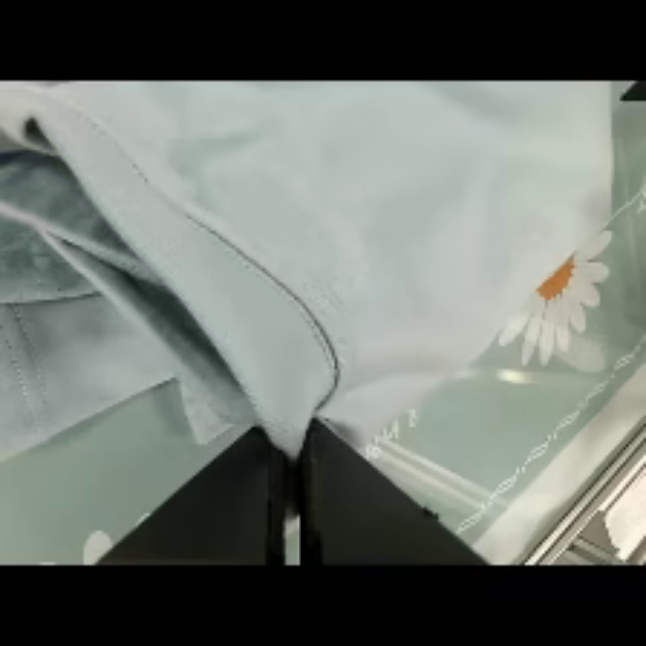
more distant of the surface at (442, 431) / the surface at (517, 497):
surface at (517, 497)
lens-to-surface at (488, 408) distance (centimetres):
41.1
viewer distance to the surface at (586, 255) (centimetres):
43.9
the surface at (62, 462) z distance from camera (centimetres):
25.7
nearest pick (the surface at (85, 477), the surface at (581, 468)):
surface at (85, 477)
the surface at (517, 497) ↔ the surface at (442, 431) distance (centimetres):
10.3
